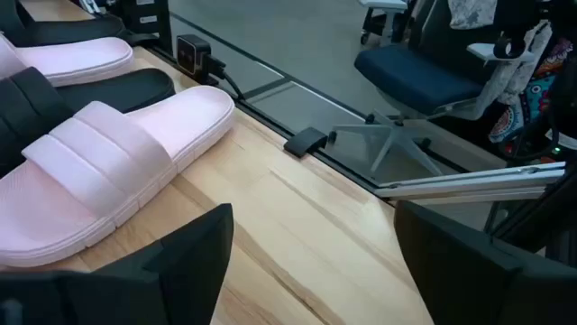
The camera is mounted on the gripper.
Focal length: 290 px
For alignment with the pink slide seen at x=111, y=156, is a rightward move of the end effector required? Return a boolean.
False
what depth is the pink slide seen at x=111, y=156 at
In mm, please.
228 millimeters.
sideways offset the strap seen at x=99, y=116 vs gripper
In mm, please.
Left: 174 millimeters.
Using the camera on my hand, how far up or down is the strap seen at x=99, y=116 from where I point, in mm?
Up: 10 millimeters.
